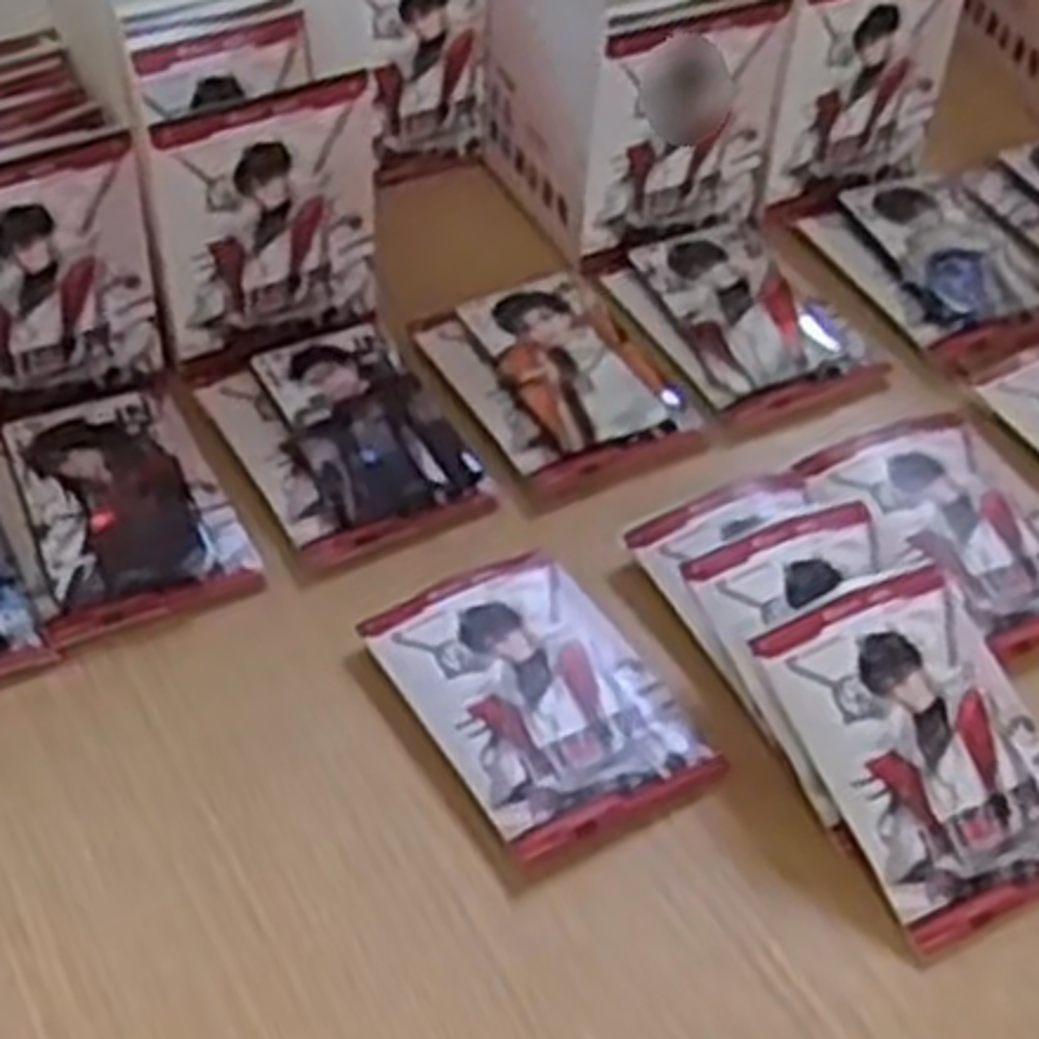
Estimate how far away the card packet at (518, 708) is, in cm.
51.5
